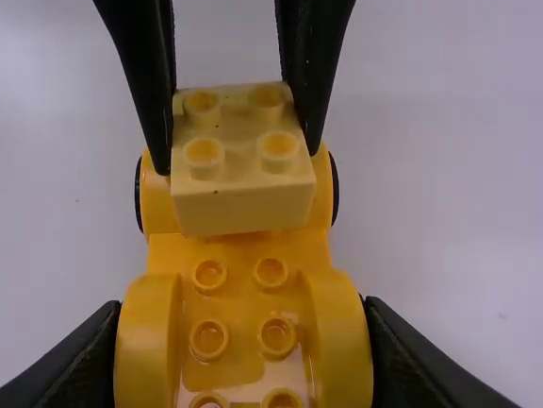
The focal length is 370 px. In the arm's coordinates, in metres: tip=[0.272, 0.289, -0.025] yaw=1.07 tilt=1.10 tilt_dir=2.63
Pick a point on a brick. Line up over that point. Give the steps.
Brick: pixel (243, 202)
Where the gripper would land: (245, 321)
Gap right in the picture: about -0.001 m
Gap up in the picture: about 0.018 m
Picture right, in the arm's axes = (cos(yaw), sin(yaw)) = (cos(1.07), sin(1.07)) = (0.480, 0.877)
Picture up, in the arm's axes = (-sin(yaw), cos(yaw)) = (-0.877, 0.480)
Move = gap right * picture right + gap up * picture up = -0.001 * (0.480, 0.877) + 0.018 * (-0.877, 0.480) = (-0.016, 0.008) m
Target = tip + move = (0.272, 0.289) + (-0.016, 0.008) = (0.256, 0.297) m
Length of the move = sqrt((-0.016)^2 + 0.008^2) = 0.018 m
Already lined up (within 0.02 m)? 0.018 < 0.02, so yes
